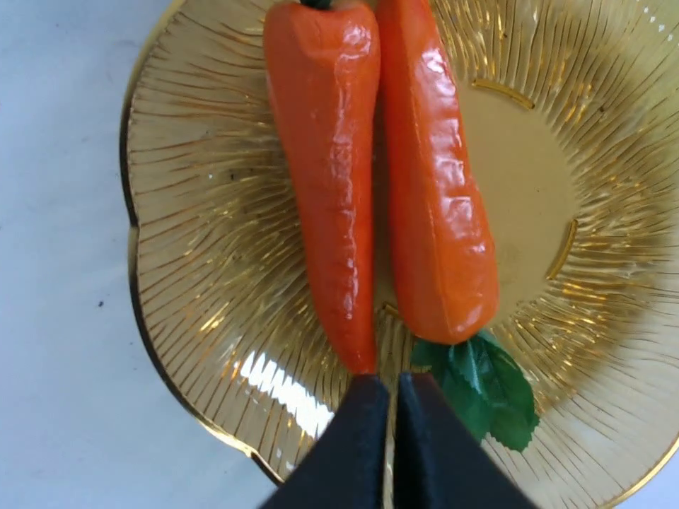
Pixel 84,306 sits 0.254 m from the camera.
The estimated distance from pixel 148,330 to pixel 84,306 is 0.050 m.
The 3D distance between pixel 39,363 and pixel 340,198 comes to 0.138 m.
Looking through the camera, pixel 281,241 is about 0.250 m away.
